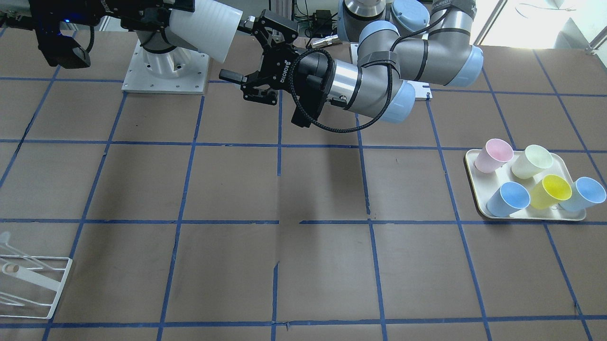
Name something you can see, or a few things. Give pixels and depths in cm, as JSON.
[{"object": "frosted white cup", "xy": [210, 29], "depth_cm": 44.8}, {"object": "pale green cup", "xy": [535, 158], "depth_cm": 93.3}, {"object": "blue cup near pink", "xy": [511, 196], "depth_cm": 87.6}, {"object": "yellow cup", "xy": [552, 189], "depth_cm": 88.5}, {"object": "white wire cup rack", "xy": [28, 276], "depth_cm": 64.8}, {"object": "cream plastic tray", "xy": [501, 194], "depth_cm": 84.3}]
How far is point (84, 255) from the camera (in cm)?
78.8
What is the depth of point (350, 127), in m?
1.013
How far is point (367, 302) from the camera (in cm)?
76.5
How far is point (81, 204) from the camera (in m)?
0.847
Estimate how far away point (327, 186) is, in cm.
90.8
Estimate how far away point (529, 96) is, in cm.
110.6
